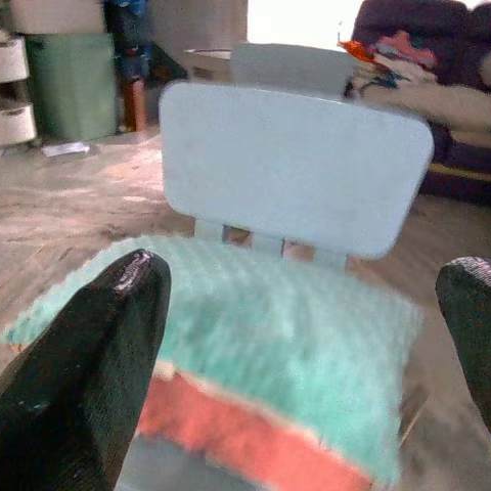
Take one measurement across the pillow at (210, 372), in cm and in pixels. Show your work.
Actual size: about 24.4 cm
Opposite edges: (187, 449), (249, 250)
Size in pixels = sqrt((249 - 187)^2 + (449 - 250)^2) = 208 px
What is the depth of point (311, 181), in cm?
57.2
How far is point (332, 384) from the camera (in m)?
0.390
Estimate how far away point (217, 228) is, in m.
0.640
